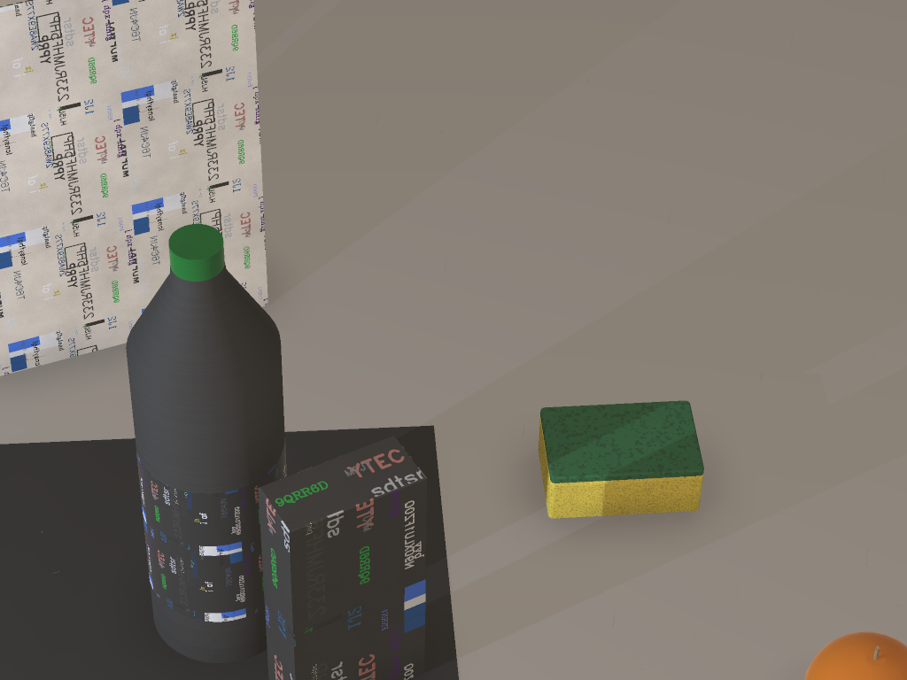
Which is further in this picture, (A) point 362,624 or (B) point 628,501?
(B) point 628,501

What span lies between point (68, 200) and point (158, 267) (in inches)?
3.81

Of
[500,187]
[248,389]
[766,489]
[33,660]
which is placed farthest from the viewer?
[500,187]

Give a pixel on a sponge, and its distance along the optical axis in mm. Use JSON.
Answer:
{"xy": [620, 459], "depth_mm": 1631}

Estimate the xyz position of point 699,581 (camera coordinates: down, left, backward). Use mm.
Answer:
(155, -158, -1610)

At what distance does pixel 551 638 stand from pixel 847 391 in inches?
12.13

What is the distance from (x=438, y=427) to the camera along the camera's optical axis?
5.598ft

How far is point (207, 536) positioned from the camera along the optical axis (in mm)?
1473

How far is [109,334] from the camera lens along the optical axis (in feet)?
5.74

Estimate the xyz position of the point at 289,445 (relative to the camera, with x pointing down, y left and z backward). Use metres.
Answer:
(0.072, 0.111, -1.690)

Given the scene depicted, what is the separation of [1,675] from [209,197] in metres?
0.36

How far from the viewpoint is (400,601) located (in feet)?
4.89

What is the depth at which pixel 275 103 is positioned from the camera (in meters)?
1.96

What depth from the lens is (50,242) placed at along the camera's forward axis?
167.2 cm

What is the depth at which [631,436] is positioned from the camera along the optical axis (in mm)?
1646

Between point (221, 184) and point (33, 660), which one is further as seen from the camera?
point (221, 184)

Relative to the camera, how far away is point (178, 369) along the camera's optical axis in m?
1.39

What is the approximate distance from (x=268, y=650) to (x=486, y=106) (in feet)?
1.94
